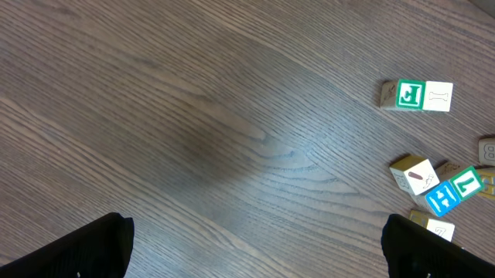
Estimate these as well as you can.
The approach-axis offset between the TCP and the T-lettered cube at pixel (413, 171) is 15.7 cm.
The sideways correction needed to align the end effector with the T-lettered cube at pixel (413, 171) is 17.9 cm to the right.
The horizontal offset in the image from the tool tip to the letter cube at pixel (407, 95) is 16.8 cm to the right.
